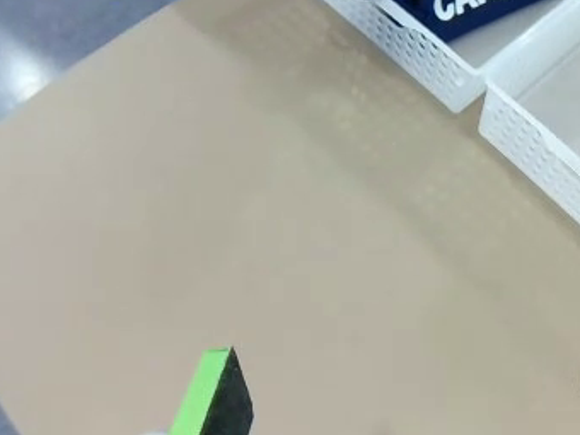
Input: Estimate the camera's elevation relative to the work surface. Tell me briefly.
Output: It's 16.8 inches up.
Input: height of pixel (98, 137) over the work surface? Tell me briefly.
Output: It's 0.0 inches up.
